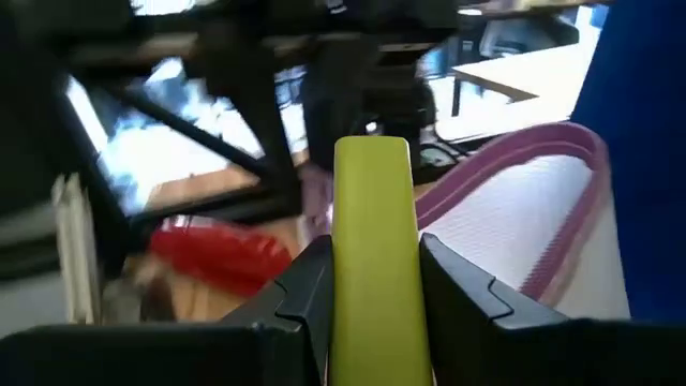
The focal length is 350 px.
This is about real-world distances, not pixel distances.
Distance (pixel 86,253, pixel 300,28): 30.3 centimetres
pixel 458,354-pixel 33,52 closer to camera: pixel 458,354
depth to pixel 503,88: 82.3 centimetres
